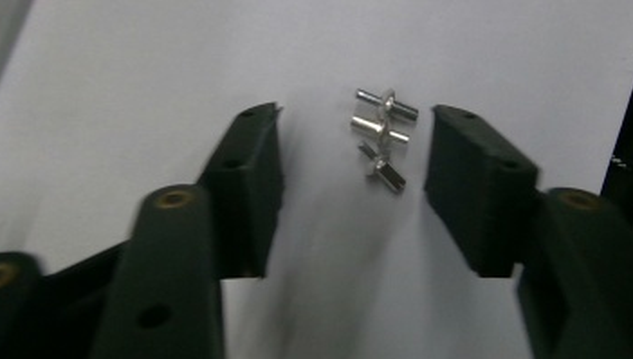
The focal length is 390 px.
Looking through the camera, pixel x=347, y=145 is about 114 millimetres away.
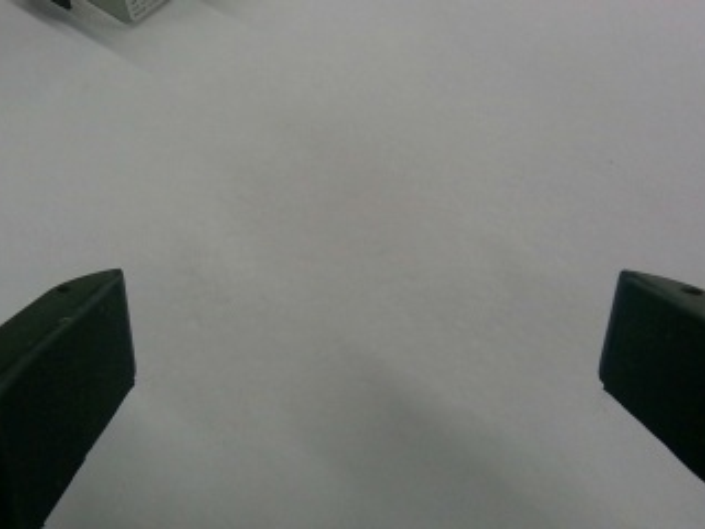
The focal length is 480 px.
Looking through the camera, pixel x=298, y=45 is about 200 millimetres away.
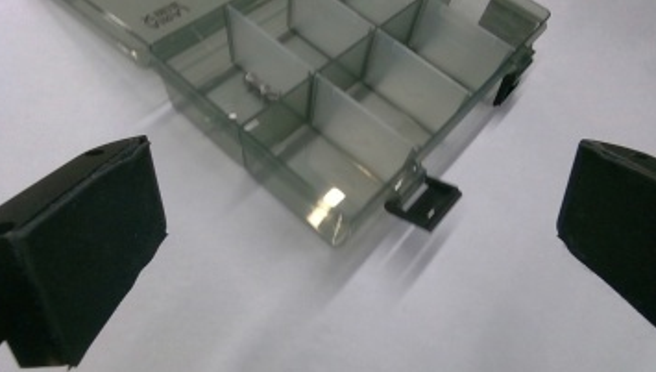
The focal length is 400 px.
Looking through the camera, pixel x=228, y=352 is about 169 millimetres away.
